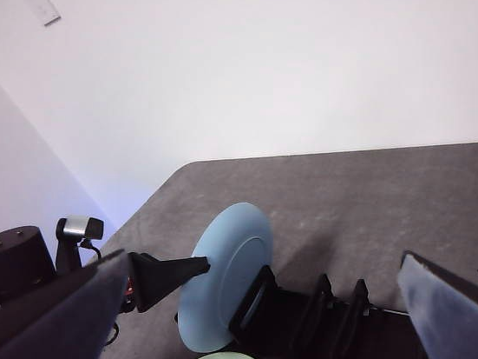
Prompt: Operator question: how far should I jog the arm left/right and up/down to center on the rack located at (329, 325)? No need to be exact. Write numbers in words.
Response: right: eight centimetres and down: twenty-eight centimetres

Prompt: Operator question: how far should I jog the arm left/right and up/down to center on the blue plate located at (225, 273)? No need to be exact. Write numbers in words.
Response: left: five centimetres and down: twenty centimetres

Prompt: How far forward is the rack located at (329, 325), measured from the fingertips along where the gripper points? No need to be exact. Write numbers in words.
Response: twenty-nine centimetres

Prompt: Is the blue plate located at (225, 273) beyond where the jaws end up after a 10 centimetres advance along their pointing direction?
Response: yes

